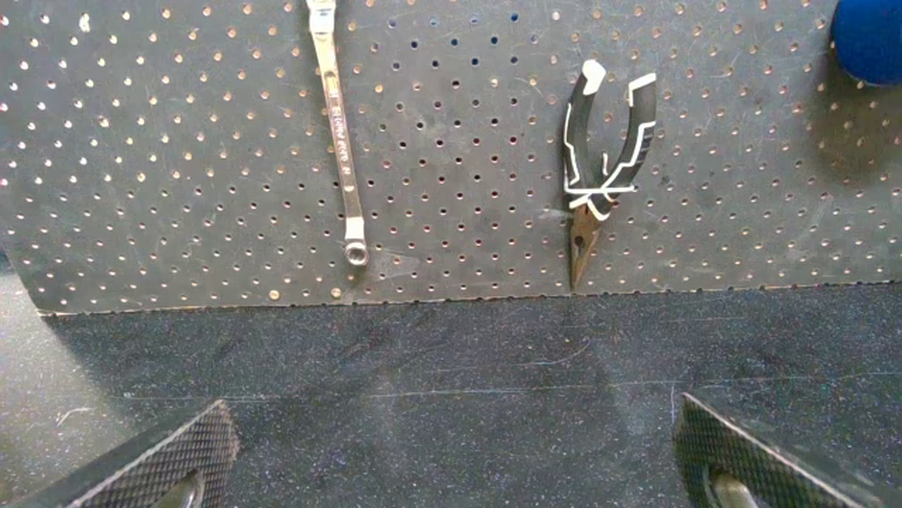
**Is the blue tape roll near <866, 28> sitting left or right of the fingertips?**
right

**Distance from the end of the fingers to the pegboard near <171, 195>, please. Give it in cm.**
32.7cm

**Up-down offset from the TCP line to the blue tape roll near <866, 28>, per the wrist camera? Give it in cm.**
7.4cm up

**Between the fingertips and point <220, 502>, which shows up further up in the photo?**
the fingertips

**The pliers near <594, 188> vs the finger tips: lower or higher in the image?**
higher

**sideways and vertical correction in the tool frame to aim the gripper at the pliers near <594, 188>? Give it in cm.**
9.1cm right and 2.7cm down

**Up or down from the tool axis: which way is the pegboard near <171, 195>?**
down

